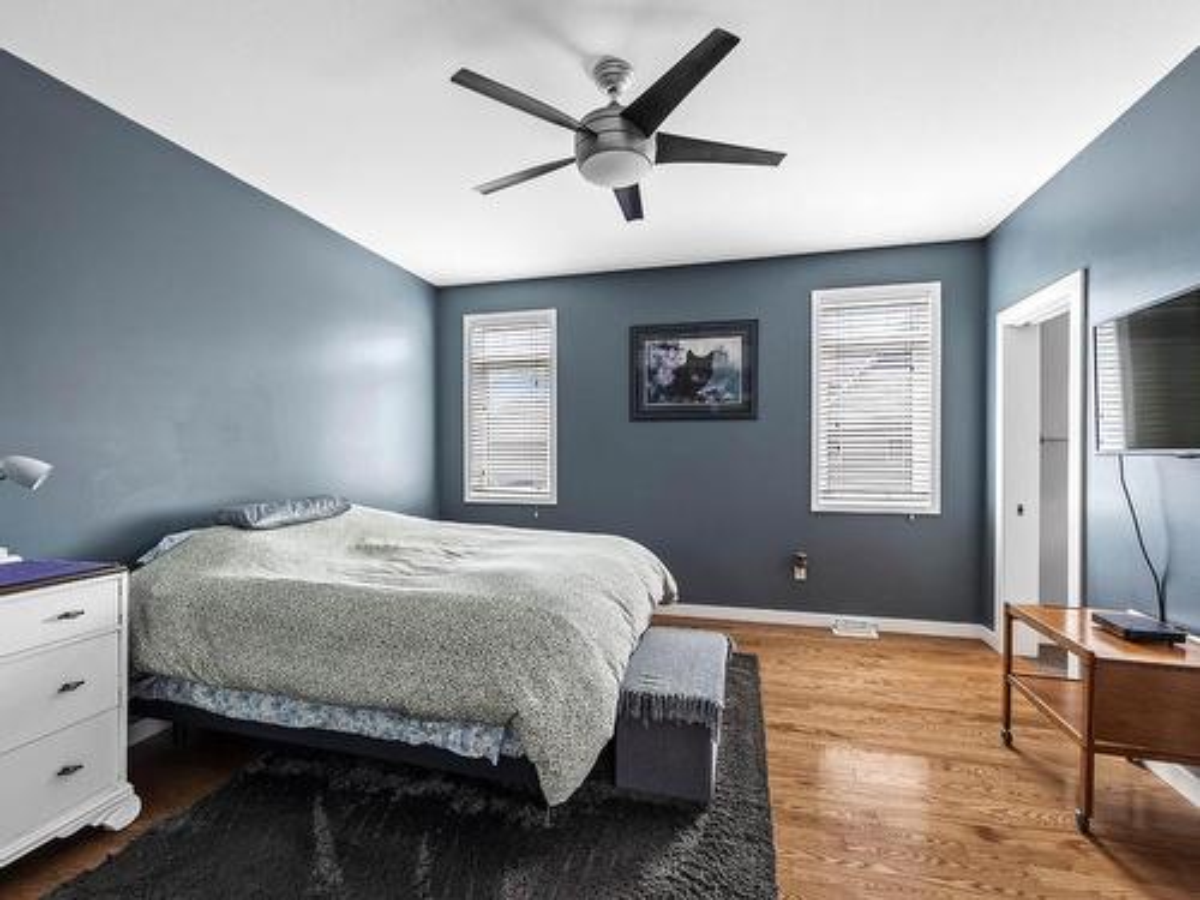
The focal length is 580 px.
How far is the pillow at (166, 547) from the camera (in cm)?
237.7
